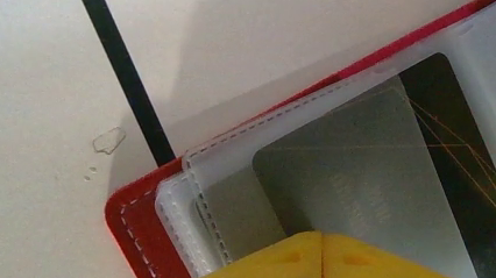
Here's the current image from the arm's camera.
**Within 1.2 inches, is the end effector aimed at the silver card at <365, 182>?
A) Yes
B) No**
A) Yes

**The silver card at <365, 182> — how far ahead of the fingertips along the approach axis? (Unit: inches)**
0.5 inches

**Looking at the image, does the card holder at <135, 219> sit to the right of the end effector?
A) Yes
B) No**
B) No

